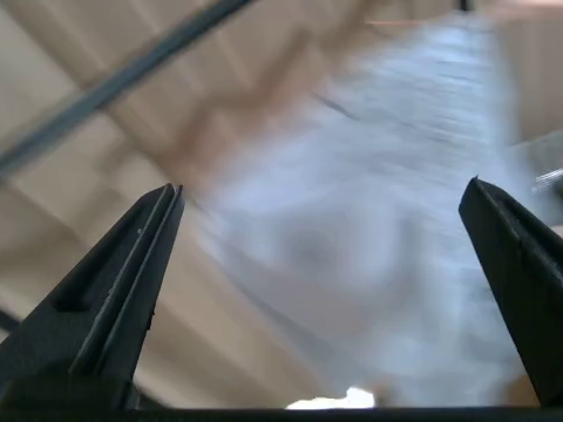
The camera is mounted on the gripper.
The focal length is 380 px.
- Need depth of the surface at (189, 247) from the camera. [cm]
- 63.1 centimetres
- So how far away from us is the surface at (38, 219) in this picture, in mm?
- 585 millimetres
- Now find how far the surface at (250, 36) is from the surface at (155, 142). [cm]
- 22.5 centimetres
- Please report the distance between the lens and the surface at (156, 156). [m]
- 0.624 metres
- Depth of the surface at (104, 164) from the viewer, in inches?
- 20.0 inches
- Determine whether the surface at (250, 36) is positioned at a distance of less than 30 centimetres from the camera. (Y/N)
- N
